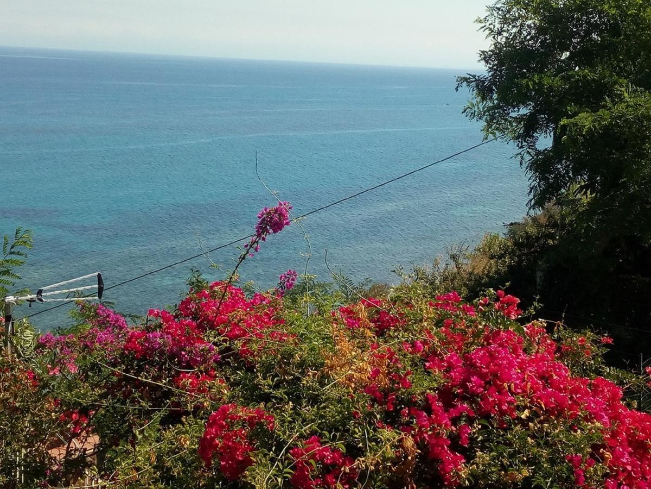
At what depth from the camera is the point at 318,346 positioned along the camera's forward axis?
10.3 ft

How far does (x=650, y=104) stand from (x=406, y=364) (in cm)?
797

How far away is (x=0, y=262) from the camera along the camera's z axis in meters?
4.13

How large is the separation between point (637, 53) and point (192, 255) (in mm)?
18125

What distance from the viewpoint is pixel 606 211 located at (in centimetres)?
962

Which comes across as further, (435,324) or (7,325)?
(7,325)

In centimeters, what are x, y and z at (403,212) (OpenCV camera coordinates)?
(410, -170, 3136)

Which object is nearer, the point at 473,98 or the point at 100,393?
the point at 100,393

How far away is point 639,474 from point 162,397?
2.54 metres

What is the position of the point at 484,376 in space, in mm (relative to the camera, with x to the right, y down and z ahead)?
(760, 633, 2855)

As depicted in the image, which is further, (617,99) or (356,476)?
(617,99)

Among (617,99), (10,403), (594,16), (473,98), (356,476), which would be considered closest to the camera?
(356,476)

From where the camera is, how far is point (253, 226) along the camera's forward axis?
27.3 meters

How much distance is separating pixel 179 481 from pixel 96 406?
2.82ft

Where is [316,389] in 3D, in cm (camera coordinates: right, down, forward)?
(-5, 71, 295)

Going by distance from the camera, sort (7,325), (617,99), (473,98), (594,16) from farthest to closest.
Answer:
(473,98) → (594,16) → (617,99) → (7,325)

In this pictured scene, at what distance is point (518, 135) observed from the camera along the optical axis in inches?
537

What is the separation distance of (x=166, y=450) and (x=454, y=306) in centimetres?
184

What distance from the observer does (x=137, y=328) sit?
161 inches

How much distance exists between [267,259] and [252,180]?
599 inches

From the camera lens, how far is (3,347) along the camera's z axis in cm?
381

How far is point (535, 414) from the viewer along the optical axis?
2.84 meters

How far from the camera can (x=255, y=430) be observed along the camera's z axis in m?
2.72
